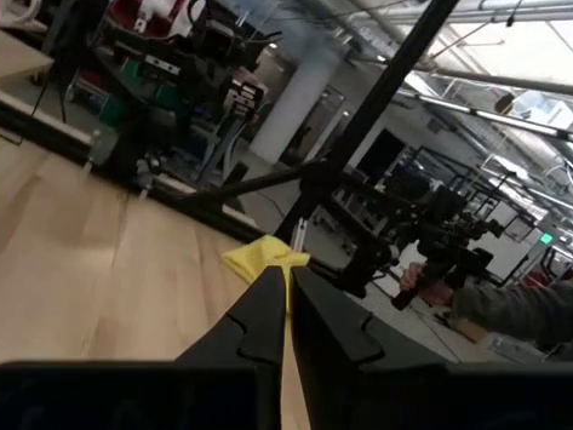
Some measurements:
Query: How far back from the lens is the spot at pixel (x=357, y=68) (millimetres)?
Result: about 5161 mm
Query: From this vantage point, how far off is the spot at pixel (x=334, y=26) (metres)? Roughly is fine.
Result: about 5.07 m
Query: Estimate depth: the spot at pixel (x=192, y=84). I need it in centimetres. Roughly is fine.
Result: about 55 cm
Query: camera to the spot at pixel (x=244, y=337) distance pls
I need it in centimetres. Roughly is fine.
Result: about 6 cm
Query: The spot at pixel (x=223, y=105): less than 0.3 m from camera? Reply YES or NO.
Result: NO
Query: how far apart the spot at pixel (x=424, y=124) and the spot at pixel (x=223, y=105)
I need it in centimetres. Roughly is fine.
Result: about 491 cm
